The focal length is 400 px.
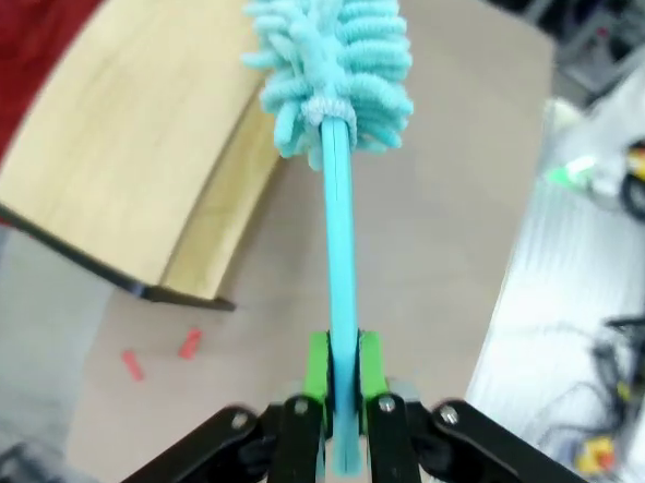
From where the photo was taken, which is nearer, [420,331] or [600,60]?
[420,331]

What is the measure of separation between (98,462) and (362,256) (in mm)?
577

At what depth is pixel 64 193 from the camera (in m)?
0.27

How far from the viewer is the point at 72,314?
4.697 feet

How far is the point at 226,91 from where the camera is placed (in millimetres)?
289

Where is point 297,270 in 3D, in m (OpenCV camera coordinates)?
(-0.038, 0.045, 0.607)

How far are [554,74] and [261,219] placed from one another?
1998 mm

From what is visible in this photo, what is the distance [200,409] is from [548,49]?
100.8cm

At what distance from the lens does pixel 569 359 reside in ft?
2.42

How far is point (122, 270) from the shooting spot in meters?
0.26

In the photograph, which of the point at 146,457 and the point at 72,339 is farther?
the point at 72,339

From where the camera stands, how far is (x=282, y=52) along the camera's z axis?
137mm

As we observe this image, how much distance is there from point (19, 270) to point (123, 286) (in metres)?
1.76

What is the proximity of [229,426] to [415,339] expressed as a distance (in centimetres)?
53.8

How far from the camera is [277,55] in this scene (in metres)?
0.14

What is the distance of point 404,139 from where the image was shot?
2.162ft

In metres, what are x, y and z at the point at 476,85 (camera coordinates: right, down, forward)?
(0.298, -0.304, 0.692)

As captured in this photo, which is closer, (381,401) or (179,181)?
(381,401)

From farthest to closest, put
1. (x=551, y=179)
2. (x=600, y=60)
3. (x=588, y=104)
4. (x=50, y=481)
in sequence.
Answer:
(x=588, y=104) > (x=600, y=60) > (x=50, y=481) > (x=551, y=179)

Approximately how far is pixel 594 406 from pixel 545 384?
0.17 m

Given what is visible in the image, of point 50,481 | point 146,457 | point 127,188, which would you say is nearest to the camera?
point 127,188

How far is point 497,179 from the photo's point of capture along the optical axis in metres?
0.65

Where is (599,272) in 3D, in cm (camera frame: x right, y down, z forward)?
(65.8, 7.2, 78.1)
